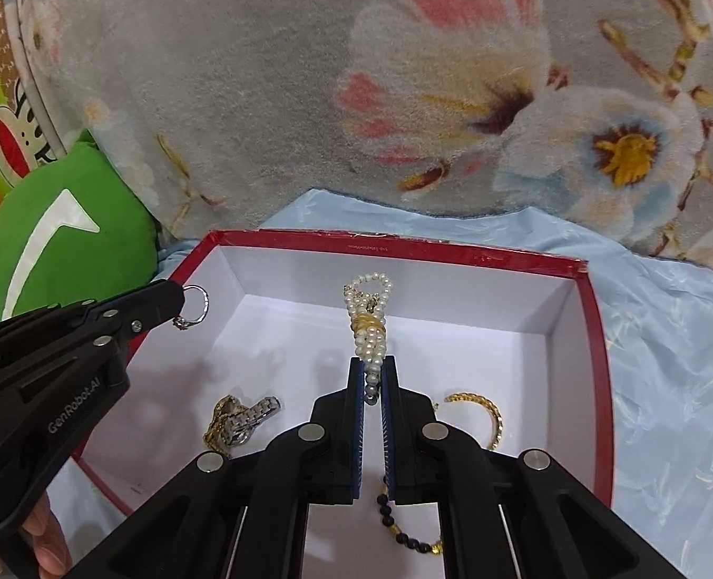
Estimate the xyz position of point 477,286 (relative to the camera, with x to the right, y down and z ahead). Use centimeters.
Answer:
(9.2, -0.2, 23.6)

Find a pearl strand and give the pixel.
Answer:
(370, 314)

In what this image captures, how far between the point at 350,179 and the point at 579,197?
22.9cm

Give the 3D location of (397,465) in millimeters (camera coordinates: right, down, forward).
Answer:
(9, 41, 68)

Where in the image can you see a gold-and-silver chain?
(240,422)

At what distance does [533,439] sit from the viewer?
195 mm

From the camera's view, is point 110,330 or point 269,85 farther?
point 269,85

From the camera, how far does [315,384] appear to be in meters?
0.26

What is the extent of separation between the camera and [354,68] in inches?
8.54

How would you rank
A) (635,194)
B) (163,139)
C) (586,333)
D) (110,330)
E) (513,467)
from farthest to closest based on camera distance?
(163,139)
(635,194)
(586,333)
(110,330)
(513,467)

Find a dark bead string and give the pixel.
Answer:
(408, 530)

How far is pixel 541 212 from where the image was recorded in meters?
0.27

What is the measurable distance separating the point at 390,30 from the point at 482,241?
7.71 inches

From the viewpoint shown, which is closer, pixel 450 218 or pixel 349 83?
pixel 349 83

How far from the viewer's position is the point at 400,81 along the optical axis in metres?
0.22

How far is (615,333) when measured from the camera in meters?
0.21

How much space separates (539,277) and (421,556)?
0.21 metres

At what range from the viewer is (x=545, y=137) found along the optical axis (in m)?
0.22

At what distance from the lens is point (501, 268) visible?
21.6cm

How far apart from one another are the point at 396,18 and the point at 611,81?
0.558 feet
